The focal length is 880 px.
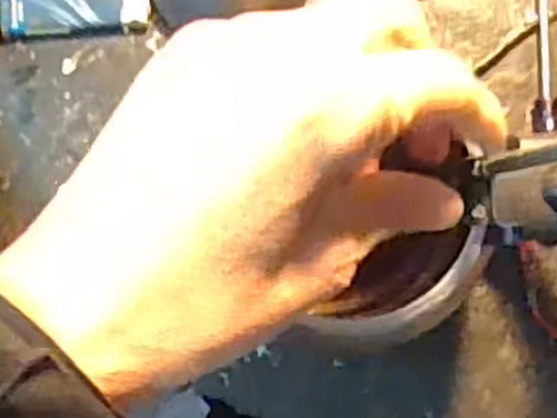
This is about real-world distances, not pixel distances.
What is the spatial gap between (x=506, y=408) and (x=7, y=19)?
13.98 inches

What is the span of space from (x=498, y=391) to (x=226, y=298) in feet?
1.077

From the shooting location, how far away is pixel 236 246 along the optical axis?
208 millimetres

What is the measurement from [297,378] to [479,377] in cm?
10.4

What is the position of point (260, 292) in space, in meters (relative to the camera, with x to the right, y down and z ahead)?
(-0.004, 0.021, 0.218)

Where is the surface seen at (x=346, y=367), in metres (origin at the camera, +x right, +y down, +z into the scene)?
(0.039, 0.089, 0.497)

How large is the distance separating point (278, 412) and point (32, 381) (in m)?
0.335

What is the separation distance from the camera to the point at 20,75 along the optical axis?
50.0 cm

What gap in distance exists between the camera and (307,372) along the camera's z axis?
1.652ft

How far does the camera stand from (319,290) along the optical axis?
0.234 meters

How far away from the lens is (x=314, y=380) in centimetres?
50.3

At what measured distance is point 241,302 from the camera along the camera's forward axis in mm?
215

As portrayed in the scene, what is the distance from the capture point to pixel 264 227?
21.0cm

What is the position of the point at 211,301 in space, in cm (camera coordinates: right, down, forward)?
(-1.6, 2.2, 21.1)

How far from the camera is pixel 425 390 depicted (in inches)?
19.67

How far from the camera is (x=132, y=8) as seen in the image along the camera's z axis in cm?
48.6

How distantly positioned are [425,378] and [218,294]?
1.030 feet
